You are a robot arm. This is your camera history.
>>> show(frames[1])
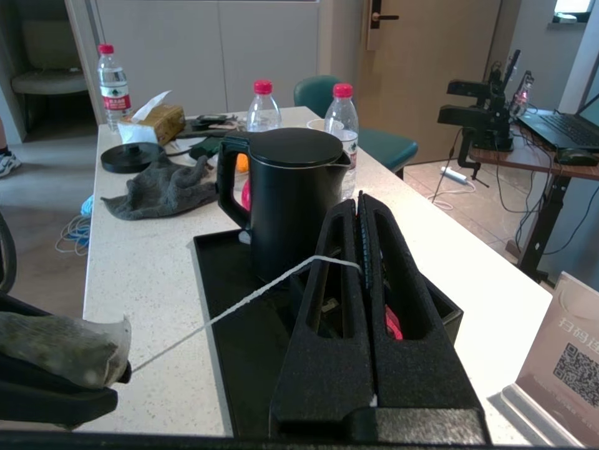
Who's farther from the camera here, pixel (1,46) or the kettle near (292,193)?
pixel (1,46)

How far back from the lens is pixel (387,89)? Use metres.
2.43

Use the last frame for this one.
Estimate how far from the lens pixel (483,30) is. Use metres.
2.43

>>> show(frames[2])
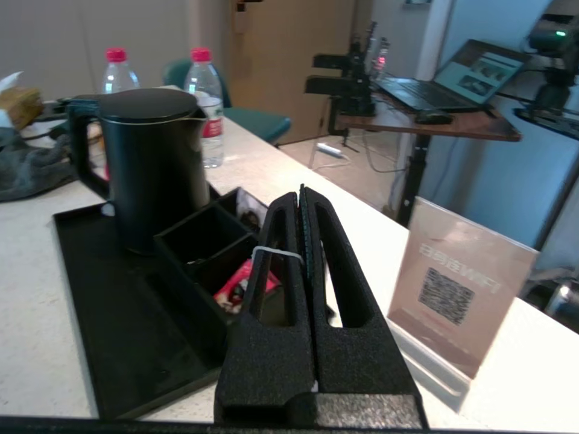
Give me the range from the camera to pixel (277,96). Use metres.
2.60

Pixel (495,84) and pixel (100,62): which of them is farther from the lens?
pixel (100,62)

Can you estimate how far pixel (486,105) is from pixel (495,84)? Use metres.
0.06

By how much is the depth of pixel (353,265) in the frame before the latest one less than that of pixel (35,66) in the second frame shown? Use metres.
1.61

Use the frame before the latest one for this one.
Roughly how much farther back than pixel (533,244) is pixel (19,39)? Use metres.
2.41

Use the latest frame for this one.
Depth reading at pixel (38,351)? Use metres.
0.37

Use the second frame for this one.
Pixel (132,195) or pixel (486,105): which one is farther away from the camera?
pixel (486,105)

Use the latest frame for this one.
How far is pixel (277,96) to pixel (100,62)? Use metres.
1.13

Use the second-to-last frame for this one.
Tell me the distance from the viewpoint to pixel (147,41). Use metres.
1.86

